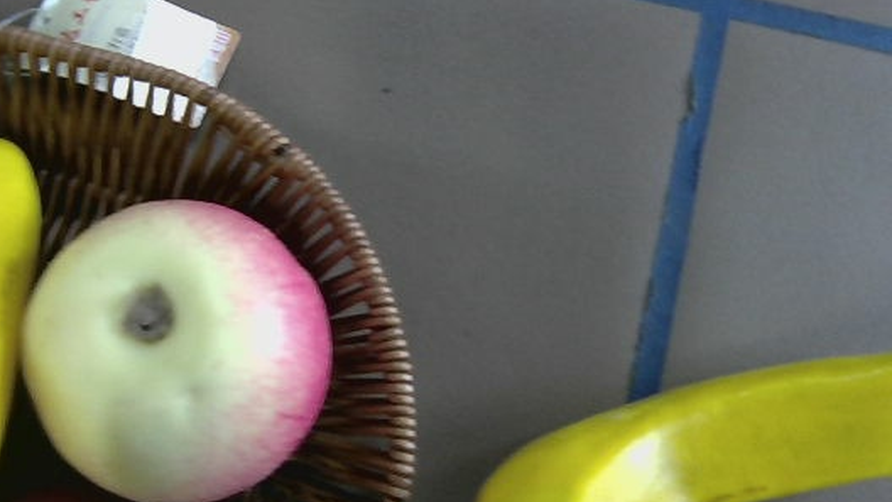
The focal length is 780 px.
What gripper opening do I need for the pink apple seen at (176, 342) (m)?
Best guess: 0.075 metres.

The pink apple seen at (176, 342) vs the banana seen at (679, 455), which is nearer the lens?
The nearer one is the pink apple.

